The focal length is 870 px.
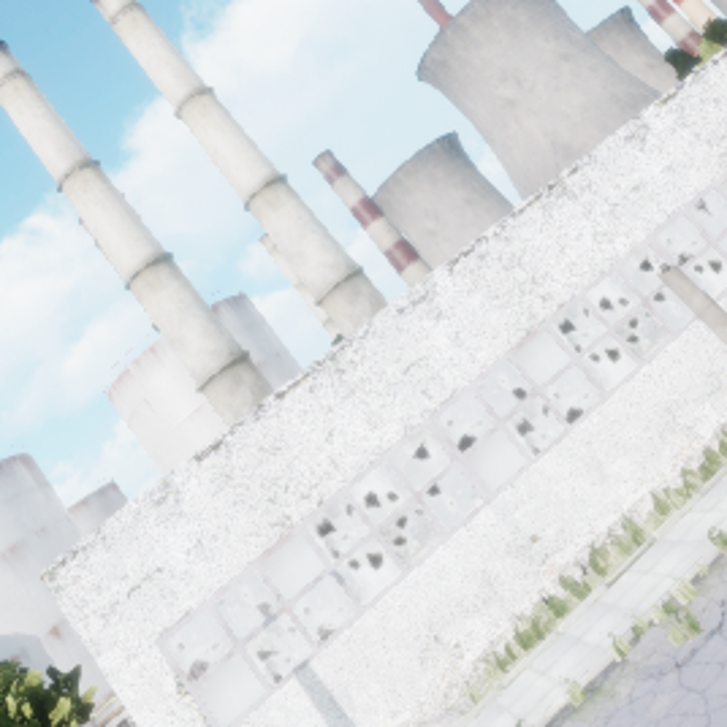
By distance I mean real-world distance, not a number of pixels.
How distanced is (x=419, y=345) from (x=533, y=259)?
3942 mm

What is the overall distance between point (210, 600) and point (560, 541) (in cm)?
835

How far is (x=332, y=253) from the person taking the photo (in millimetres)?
42074

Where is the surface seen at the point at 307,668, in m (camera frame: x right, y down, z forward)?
(-1.26, 6.59, 20.80)

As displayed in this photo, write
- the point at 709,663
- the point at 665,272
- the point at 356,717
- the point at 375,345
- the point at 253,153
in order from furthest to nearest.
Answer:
the point at 253,153
the point at 375,345
the point at 356,717
the point at 665,272
the point at 709,663

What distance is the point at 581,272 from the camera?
2311 centimetres

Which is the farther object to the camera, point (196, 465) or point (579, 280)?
point (579, 280)

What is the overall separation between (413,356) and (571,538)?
5724mm

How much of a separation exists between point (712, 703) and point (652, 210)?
1420 cm

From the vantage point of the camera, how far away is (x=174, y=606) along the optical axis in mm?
20654

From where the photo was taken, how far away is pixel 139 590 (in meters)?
20.6

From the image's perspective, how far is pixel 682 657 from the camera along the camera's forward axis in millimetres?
14699

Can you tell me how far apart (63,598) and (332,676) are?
6.25 metres

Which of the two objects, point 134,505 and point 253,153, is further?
point 253,153

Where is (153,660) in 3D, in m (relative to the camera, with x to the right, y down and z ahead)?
(-4.65, 6.32, 20.43)

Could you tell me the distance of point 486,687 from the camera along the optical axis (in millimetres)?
20284

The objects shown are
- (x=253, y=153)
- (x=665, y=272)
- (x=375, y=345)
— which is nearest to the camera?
(x=665, y=272)

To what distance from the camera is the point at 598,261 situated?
76.1 ft

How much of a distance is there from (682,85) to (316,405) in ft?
46.3

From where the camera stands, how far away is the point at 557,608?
20582 millimetres

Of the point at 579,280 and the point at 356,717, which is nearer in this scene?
the point at 356,717

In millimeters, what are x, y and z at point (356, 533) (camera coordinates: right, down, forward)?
(-226, 4938, 27882)

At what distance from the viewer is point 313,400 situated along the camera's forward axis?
2175 cm
